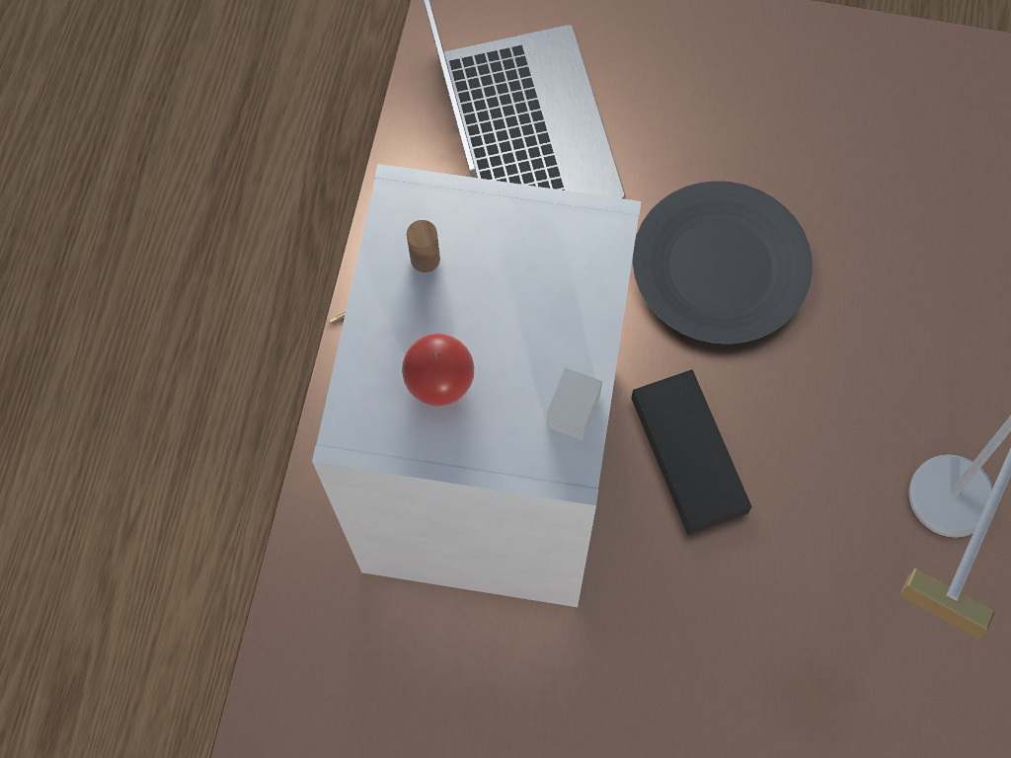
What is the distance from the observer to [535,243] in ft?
5.001

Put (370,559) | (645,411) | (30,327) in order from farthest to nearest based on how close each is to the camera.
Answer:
(30,327) → (645,411) → (370,559)

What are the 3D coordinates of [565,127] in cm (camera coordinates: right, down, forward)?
(8.6, -36.3, 211.2)

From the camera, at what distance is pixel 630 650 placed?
1859mm

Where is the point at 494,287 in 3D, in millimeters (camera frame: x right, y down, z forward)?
(-12, -94, 1507)

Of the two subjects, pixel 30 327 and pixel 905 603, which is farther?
pixel 30 327

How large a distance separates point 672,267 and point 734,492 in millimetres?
343

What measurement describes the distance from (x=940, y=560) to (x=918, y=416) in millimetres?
197

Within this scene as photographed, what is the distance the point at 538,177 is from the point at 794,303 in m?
0.403

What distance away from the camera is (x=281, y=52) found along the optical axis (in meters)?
3.076

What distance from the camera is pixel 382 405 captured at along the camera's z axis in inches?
57.59

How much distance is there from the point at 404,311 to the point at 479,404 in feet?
0.419

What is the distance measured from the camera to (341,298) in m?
2.034

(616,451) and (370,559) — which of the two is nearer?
(370,559)

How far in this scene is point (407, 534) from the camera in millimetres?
1661

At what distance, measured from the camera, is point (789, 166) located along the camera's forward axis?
210.1 centimetres

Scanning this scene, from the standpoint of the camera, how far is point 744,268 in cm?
204.0
